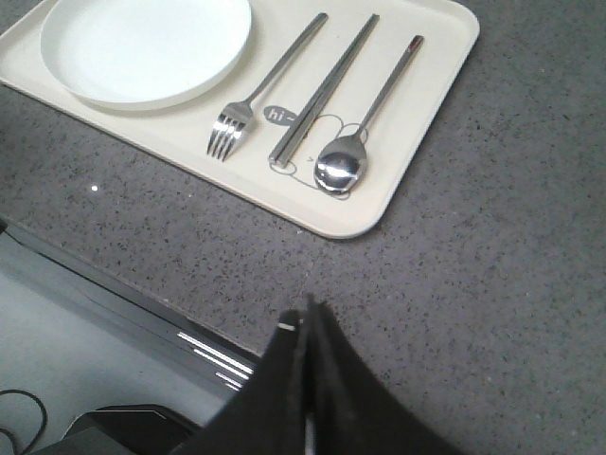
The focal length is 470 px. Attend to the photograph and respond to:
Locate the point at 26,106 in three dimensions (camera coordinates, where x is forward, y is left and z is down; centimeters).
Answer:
(39.3, 22.9, -9.2)

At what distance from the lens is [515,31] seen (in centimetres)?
42.7

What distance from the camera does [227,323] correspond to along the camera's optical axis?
11.87 inches

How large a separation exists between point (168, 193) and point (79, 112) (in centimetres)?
11.3

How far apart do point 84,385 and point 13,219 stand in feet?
2.397

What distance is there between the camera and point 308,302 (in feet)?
0.986

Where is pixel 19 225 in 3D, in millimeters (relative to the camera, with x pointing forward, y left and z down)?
(339, 202, 6)

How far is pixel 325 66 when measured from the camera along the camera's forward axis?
408 millimetres

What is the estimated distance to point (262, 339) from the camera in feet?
0.971

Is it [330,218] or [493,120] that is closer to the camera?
[330,218]

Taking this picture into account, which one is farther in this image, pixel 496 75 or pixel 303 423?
pixel 496 75

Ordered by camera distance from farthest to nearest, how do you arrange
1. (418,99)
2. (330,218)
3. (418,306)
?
(418,99), (330,218), (418,306)

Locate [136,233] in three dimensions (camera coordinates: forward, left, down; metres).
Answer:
(0.334, 0.117, 0.012)

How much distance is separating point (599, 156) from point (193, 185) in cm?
30.9

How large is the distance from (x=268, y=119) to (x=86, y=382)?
0.812 metres

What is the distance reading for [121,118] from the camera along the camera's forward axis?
382mm

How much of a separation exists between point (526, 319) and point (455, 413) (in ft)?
0.252

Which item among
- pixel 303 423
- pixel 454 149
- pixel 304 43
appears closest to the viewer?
pixel 303 423

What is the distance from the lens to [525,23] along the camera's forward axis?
17.01 inches

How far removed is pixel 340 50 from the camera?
1.371 feet

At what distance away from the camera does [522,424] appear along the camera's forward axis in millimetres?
269

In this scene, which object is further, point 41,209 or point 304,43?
point 304,43
